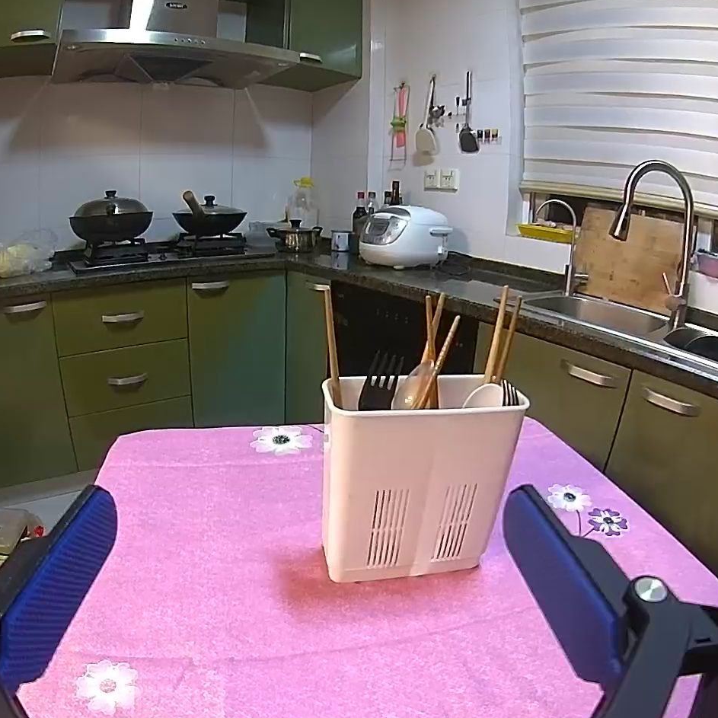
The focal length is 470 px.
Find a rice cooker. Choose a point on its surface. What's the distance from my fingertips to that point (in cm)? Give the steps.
Where the fingertips would meet: at (307, 483), depth ~ 13.1 cm
Rice cooker: at (400, 237), depth ~ 146.7 cm
Ahead = object depth - fingertip depth = 146.7 - 13.1 = 133.6 cm
Right of the fingertips ~ 29.7 cm
Down from the fingertips ~ -43.4 cm
Distance = sqrt(ahead**2 + right**2 + down**2) = sqrt(133.6**2 + 29.7**2 + (-43.4)**2) = 143.6 cm
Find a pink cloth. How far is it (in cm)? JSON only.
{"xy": [307, 712], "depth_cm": 23.1}
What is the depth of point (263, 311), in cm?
176.5
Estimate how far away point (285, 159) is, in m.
2.218
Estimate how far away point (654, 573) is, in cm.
31.4
